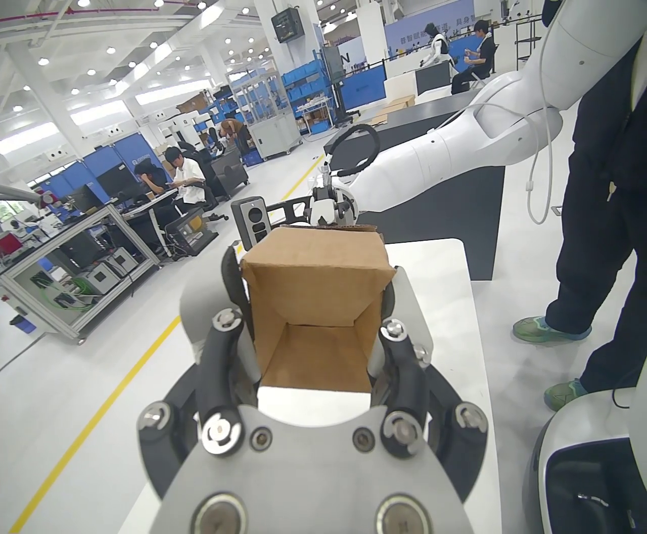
Between point column 82, row 346 and point column 513, row 319, the object deeper in the scene is point column 82, row 346.
The direct distance between point column 136, row 336 and point column 513, row 319 works out to 8.8 feet.
From where the picture was taken, point column 136, row 336 is about 6.6 feet away.
Measured from the camera, point column 110, row 355 is 6.3 feet away.
Measured from the camera, point column 406, row 315 is 0.3 feet away.
The camera sees point column 56, row 343 at a depth of 7.8 feet.
Relative to the camera, point column 127, row 300 sits at a depth of 8.4 feet.
The estimated distance from point column 56, row 343 to point column 82, row 346 is 1.9 feet.
